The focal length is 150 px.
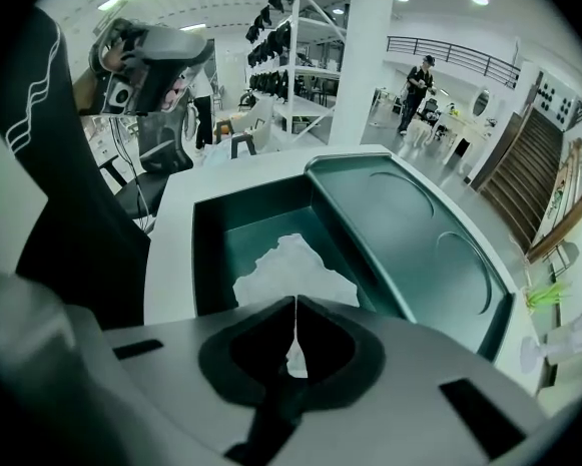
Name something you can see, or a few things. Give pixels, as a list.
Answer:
- dark green rectangular plastic box [208,245]
- crumpled white paper wad [296,269]

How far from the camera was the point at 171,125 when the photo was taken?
0.712 m

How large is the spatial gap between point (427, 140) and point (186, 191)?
11.796 feet

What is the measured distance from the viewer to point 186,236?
7.78 inches

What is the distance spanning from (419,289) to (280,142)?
1.900 meters

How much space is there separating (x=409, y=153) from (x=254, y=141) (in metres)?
2.223

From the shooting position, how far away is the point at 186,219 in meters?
0.212

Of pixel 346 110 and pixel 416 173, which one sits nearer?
pixel 416 173

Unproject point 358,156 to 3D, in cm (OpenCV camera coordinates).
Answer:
(8.0, -9.0, 15.7)

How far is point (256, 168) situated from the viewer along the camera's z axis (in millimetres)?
291

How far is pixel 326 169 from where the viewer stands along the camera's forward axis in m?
0.151

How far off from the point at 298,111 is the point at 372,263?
159.6 centimetres

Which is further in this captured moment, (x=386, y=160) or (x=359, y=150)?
(x=359, y=150)

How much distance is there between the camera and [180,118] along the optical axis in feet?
2.430

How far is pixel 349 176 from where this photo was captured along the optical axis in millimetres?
147

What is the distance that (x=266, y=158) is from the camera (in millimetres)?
312

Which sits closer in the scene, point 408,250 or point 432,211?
point 408,250

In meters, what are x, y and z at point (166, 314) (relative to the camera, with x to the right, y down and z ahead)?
(-0.151, 0.101, 0.144)
